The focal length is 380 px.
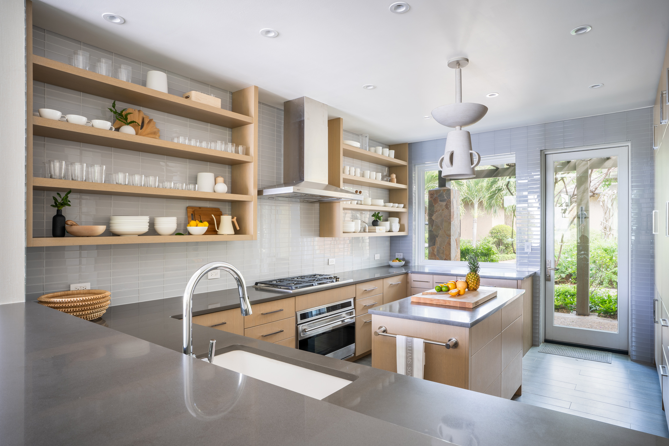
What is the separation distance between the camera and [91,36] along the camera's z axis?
8.00 ft

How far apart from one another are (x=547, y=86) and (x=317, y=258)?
2.78 meters

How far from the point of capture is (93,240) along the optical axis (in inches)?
89.0

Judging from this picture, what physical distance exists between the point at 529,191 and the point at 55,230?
182 inches

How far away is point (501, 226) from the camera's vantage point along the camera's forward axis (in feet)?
16.1

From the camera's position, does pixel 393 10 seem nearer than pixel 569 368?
Yes

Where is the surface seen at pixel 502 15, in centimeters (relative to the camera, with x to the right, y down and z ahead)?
(97, -120, 221)

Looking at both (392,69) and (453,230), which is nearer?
(392,69)

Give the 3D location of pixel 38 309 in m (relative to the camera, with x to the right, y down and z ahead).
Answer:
(-1.30, 0.38, 1.69)

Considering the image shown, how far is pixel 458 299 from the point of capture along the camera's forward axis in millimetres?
2581

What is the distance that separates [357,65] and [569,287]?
355cm

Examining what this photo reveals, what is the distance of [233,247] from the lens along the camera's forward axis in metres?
3.41

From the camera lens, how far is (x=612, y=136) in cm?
409

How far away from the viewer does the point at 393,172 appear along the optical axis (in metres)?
5.59

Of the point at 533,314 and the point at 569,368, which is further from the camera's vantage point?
the point at 533,314

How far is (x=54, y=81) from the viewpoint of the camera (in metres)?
2.30

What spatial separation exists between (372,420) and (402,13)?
2.21 m

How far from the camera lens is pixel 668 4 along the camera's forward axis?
6.88 ft

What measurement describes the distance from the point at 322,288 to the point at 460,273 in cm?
180

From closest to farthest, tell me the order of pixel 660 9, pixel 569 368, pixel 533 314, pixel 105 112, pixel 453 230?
pixel 660 9 → pixel 105 112 → pixel 569 368 → pixel 533 314 → pixel 453 230

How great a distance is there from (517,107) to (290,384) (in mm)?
3665

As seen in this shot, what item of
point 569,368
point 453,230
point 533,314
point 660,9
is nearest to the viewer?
point 660,9

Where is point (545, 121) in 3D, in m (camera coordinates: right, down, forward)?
(2.44, -1.17, 4.41)
